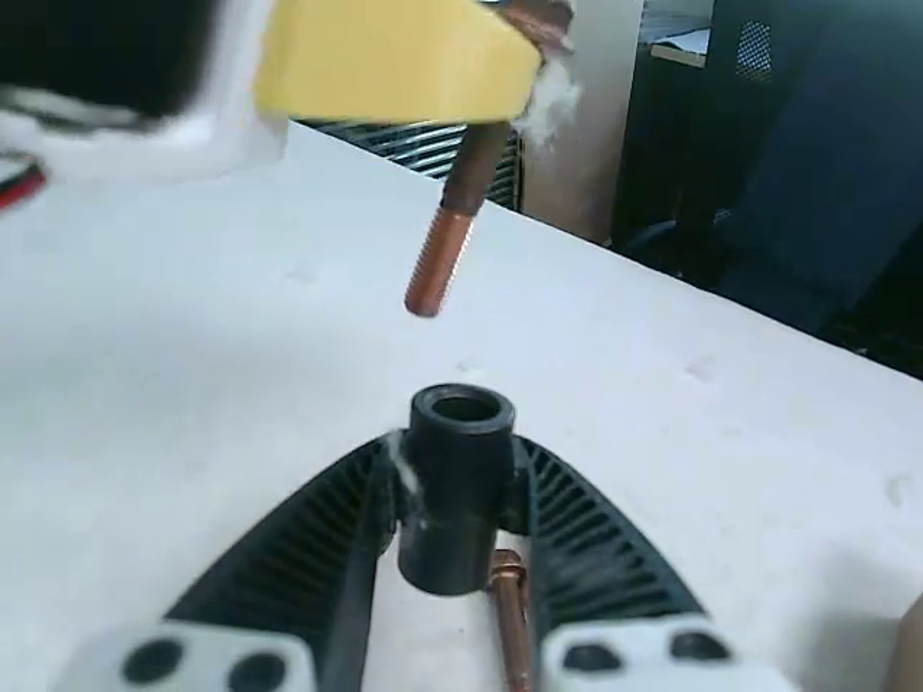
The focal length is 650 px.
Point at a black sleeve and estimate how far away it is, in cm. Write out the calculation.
Position in the image: (459, 483)
Edge pixels: (417, 587), (471, 386)
Apparent span = √((471 − 417)² + (587 − 386)²) = 208 px
Physical span ≈ 4.0 cm
Depth = focal length × physical span / apparent span = 650 × 4.0 / 208 = 12.5 cm
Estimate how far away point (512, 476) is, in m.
0.12
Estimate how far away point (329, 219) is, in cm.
46.7
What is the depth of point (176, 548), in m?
0.24
